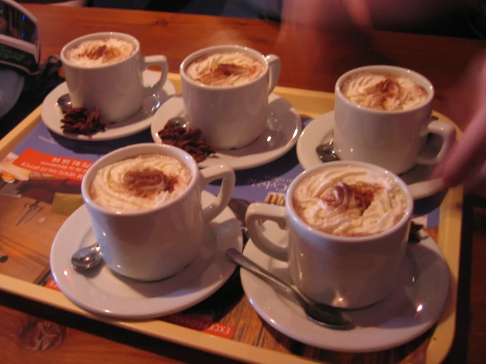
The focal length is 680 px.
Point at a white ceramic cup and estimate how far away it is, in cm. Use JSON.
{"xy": [332, 252], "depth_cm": 45.3}
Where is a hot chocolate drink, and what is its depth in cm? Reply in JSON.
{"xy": [349, 201], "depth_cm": 47.3}
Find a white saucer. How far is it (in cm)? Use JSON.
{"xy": [370, 320], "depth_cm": 47.4}
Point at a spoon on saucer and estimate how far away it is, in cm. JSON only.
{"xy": [306, 303], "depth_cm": 48.5}
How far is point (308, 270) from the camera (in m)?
0.475
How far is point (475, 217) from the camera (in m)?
0.576
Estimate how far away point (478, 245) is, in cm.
54.9
